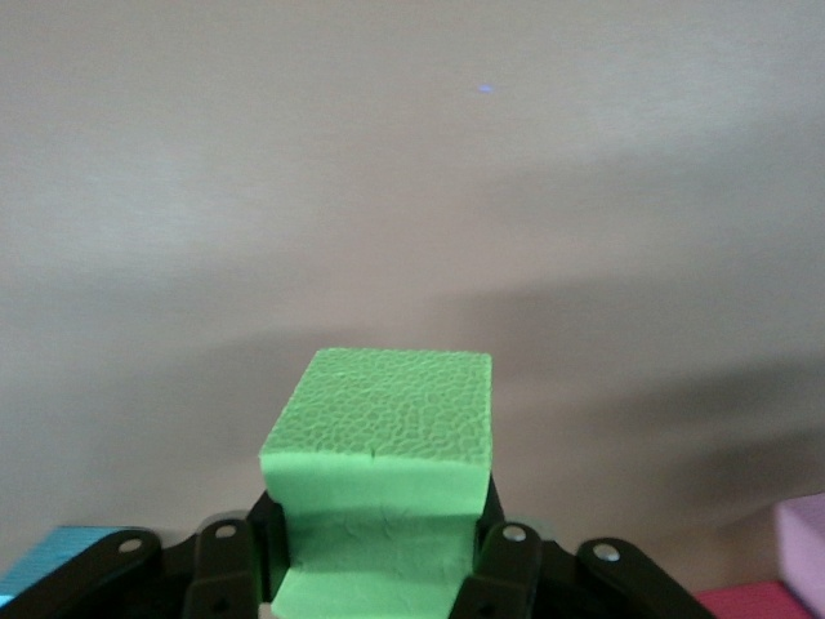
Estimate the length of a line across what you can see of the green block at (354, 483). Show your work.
Physical size ~ 5.6 cm
Opposite edges: (266, 483), (487, 483)
Size in the image = 487 - 266 = 221 px
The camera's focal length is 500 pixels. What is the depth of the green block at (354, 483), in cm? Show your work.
Depth = focal length * physical size / size in the image = 500 * 5.6 / 221 = 12.7 cm
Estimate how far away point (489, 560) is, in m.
0.104
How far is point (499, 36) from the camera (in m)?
0.262
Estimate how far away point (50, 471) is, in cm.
32.4
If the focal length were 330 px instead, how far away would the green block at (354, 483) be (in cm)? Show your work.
Depth = focal length * physical size / size in the image = 330 * 5.6 / 221 = 8.4 cm
